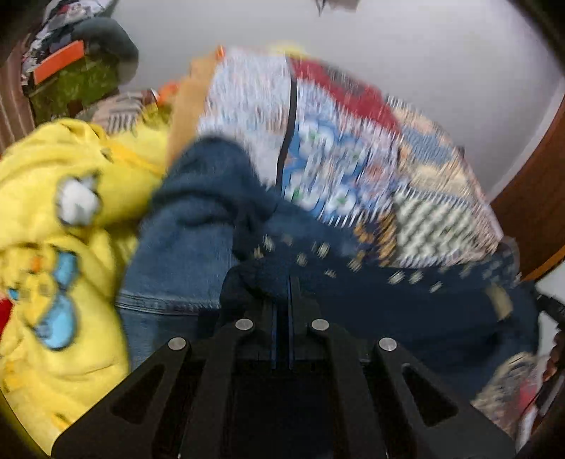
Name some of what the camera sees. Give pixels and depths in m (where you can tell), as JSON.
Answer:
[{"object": "patchwork bedspread", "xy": [353, 159], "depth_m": 0.286}, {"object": "dark navy patterned garment", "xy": [406, 299]}, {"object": "orange box", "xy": [60, 63]}, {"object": "yellow printed hoodie", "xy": [60, 247]}]

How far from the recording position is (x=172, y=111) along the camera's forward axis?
0.643ft

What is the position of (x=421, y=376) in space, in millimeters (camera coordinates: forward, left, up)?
(47, -44, -47)

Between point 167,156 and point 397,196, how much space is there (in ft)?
0.937

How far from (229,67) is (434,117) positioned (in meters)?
1.322

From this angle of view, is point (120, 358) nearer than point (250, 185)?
Yes

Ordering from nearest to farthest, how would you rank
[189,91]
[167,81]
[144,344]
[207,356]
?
[207,356], [144,344], [189,91], [167,81]

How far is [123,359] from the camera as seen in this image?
95 millimetres

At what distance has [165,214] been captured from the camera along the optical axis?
15.5 cm

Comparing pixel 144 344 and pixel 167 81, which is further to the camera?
pixel 167 81

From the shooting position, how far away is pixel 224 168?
0.165m

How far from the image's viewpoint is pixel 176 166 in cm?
18.4

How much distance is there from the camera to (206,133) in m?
0.190

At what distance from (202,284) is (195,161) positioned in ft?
0.341

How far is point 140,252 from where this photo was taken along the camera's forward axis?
0.453 ft

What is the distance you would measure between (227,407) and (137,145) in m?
0.228

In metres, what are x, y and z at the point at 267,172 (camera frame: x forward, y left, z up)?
(0.237, 0.018, 0.064)

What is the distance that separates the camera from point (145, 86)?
827mm
